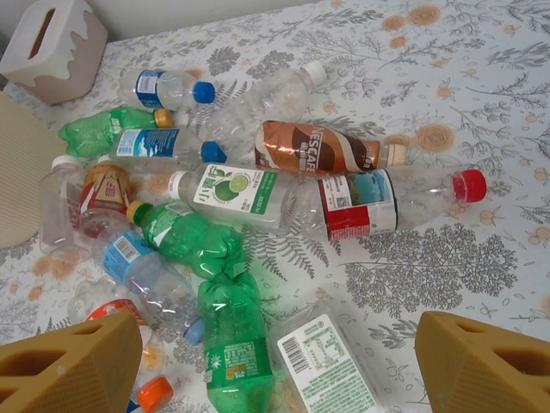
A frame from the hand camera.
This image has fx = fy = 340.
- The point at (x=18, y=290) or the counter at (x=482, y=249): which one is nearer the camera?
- The counter at (x=482, y=249)
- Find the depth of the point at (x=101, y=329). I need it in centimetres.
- 8.0cm
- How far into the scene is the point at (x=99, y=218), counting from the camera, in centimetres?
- 41.1cm
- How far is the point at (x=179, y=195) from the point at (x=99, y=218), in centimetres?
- 10.1cm
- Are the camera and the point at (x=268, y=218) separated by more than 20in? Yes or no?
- No
